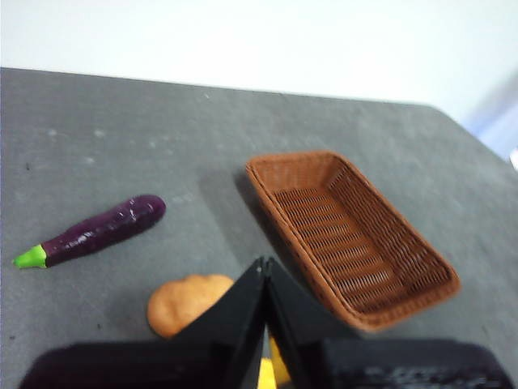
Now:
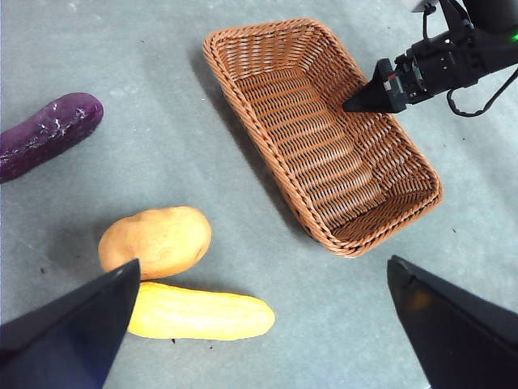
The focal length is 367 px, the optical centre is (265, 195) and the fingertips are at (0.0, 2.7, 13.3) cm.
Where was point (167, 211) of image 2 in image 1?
[206, 276]
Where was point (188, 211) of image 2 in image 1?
[224, 278]
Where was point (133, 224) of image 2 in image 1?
[178, 284]
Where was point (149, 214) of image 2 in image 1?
[192, 277]
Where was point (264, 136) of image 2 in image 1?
[295, 233]
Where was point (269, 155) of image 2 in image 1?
[299, 247]
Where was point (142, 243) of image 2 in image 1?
[184, 299]
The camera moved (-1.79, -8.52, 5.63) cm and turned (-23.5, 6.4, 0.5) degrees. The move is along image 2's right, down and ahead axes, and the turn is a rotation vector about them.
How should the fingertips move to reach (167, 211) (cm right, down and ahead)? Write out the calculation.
In image 1: (206, 276)
Lens distortion: small
Corrected for the turn = (206, 276) rotated by (23.5, -6.4, -0.5) degrees = (163, 124)
Shift in y = 124 - 211 = -87 px
Pixels from centre = 124 - 195 = -71 px
Depth = (focal length * move down - pixels from centre * move ahead) / shift = (367 * (-8.52) - (-71) * 5.63) / (-87) = (-3126.84 - (-399.73)) / (-87) = -2727.11 / (-87) = 31.3 cm
Right of the camera = (x - centre x) * depth / focal length = (167 - 265) * 31.3 / 367 = -8.4 cm
Down from the camera = (y - centre y) * depth / focal length = (211 - 195) * 31.3 / 367 = 1.4 cm
Offset = (right, down, depth) - fingertips = (-8.4, 1.4, 31.3) - (0.0, 2.7, 13.3) = (-8.4, -1.3, 18.0) cm
Between the fingers? no
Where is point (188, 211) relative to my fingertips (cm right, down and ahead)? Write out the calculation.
In image 1: (224, 278)
Lens distortion: small
Corrected for the turn = (224, 278) rotated by (23.5, -6.4, -0.5) degrees = (182, 126)
Shift in y = 126 - 211 = -85 px
Pixels from centre = 126 - 195 = -69 px
Depth = (focal length * move down - pixels from centre * move ahead) / shift = (367 * (-8.52) - (-69) * 5.63) / (-85) = (-3126.84 - (-388.47)) / (-85) = -2738.37 / (-85) = 32.2 cm
Right of the camera = (x - centre x) * depth / focal length = (188 - 265) * 32.2 / 367 = -6.8 cm
Down from the camera = (y - centre y) * depth / focal length = (211 - 195) * 32.2 / 367 = 1.4 cm
Offset = (right, down, depth) - fingertips = (-6.8, 1.4, 32.2) - (0.0, 2.7, 13.3) = (-6.8, -1.3, 18.9) cm
Between the fingers? no
